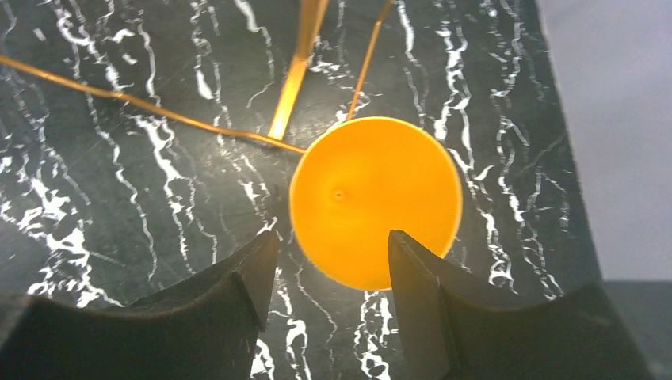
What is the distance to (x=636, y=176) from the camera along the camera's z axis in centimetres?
31.0

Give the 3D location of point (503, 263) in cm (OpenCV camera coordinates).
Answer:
(17.6, 7.3, 35.9)

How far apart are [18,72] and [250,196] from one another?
211 millimetres

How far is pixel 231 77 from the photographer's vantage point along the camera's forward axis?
0.306 m

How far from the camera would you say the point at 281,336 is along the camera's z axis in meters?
0.324

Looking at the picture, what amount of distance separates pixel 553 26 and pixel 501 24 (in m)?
0.053

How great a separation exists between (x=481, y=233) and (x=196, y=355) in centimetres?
33.3

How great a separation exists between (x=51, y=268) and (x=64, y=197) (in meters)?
0.062

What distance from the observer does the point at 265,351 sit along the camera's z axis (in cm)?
32.3

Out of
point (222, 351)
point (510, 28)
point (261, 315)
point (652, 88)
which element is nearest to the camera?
point (222, 351)

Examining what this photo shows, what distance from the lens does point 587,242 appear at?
0.376 meters

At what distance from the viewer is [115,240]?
296 millimetres

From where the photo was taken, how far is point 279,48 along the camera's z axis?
312mm

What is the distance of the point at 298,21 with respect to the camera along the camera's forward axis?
0.314 metres

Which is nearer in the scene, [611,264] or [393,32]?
[393,32]

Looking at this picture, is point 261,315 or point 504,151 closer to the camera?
point 261,315

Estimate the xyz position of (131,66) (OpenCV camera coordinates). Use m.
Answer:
(-0.176, -0.109, 0.292)

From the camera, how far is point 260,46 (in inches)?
12.17

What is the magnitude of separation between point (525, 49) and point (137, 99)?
14.88 inches

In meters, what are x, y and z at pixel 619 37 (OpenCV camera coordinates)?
(0.241, -0.133, 0.290)

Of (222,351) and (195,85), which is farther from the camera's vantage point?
(195,85)

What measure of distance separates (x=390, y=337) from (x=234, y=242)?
0.180 metres

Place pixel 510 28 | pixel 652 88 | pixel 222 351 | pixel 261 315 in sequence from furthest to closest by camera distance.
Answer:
pixel 510 28 → pixel 652 88 → pixel 261 315 → pixel 222 351
